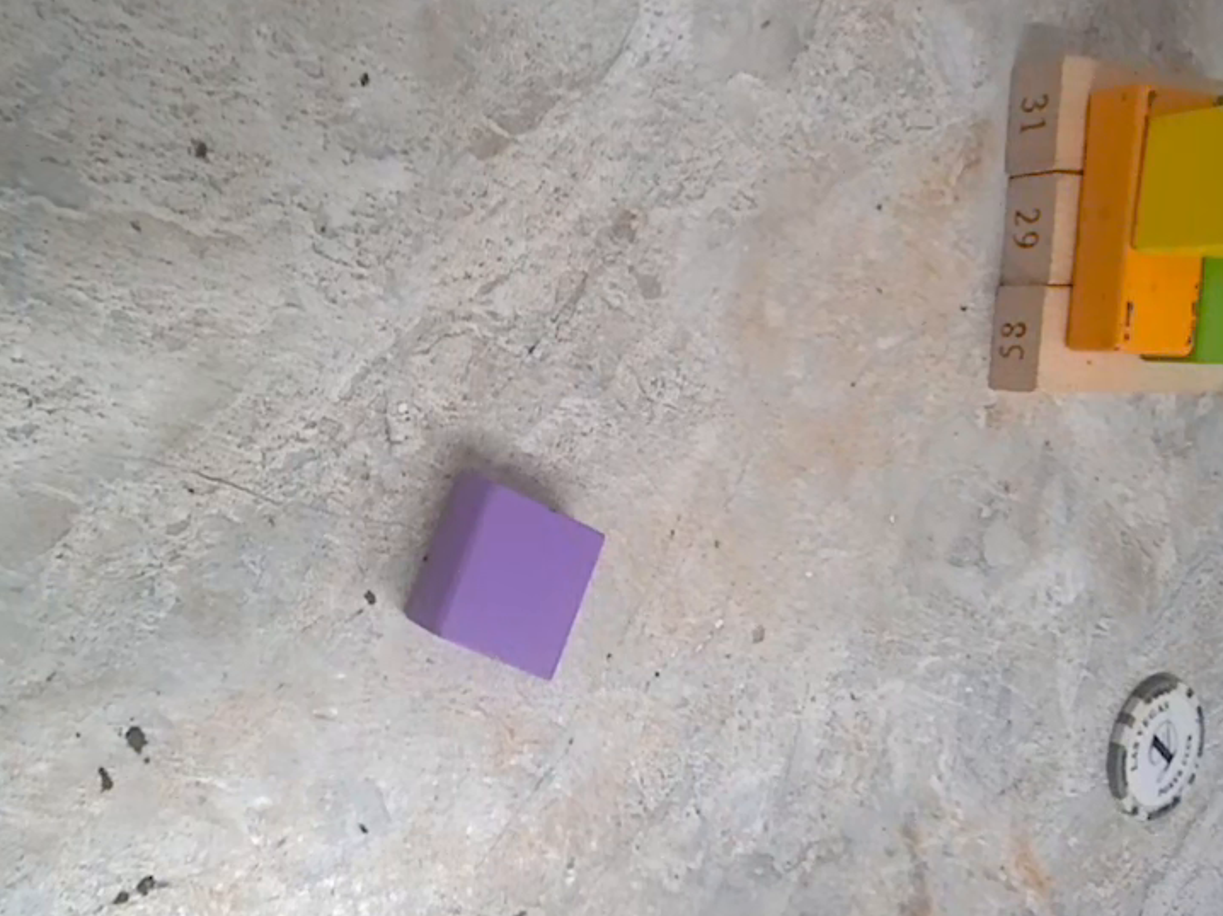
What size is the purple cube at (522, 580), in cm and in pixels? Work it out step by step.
True size ≈ 3.2 cm
Edges: (429, 544), (581, 603)
Size in the image = √((581 − 429)² + (603 − 544)²) = 163 px
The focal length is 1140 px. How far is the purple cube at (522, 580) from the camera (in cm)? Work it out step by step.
Distance from the camera = focal length × true size ÷ size in the image = 1140 × 3.2 ÷ 163 = 22.4 cm
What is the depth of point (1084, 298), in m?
0.277
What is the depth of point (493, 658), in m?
0.239
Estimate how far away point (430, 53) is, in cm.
21.7
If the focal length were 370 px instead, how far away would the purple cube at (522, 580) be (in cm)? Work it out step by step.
Distance from the camera = focal length × true size ÷ size in the image = 370 × 3.2 ÷ 163 = 7.3 cm
